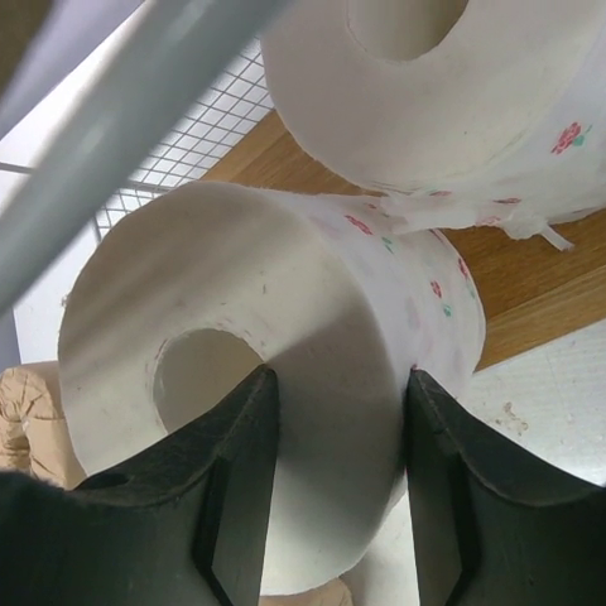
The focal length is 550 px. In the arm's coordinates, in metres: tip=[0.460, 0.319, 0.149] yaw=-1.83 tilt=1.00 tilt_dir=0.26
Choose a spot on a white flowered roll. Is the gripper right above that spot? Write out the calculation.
White flowered roll: pixel (241, 277)
Where the gripper would land: (471, 340)
Error right in the picture ≈ -0.010 m
Error up in the picture ≈ 0.024 m
Picture right, in the arm's axes = (cos(yaw), sin(yaw)) = (cos(-1.83), sin(-1.83)) = (-0.256, -0.967)
Picture up, in the arm's axes = (-sin(yaw), cos(yaw)) = (0.967, -0.256)
Move = error right × picture right + error up × picture up = -0.010 × (-0.256, -0.967) + 0.024 × (0.967, -0.256) = (0.026, 0.004) m
Goal = tip + move = (0.460, 0.319) + (0.026, 0.004) = (0.486, 0.323) m
Length of the move = √(0.026² + 0.004²) = 0.026 m
Lined up (within 0.02 m)? 0.026 ≥ 0.02, so no
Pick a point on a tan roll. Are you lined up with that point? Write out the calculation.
Tan roll: pixel (33, 417)
Where the gripper would land: (471, 340)
Error right in the picture ≈ -0.240 m
Error up in the picture ≈ -0.058 m
Picture right, in the arm's axes = (cos(yaw), sin(yaw)) = (cos(-1.83), sin(-1.83)) = (-0.256, -0.967)
Picture up, in the arm's axes = (-sin(yaw), cos(yaw)) = (0.967, -0.256)
Move = error right × picture right + error up × picture up = -0.240 × (-0.256, -0.967) + (-0.058) × (0.967, -0.256) = (0.005, 0.247) m
Goal = tip + move = (0.460, 0.319) + (0.005, 0.247) = (0.465, 0.566) m
Length of the move = √(0.005² + 0.247²) = 0.247 m
Lined up (within 0.02 m)? 0.247 ≥ 0.02, so no
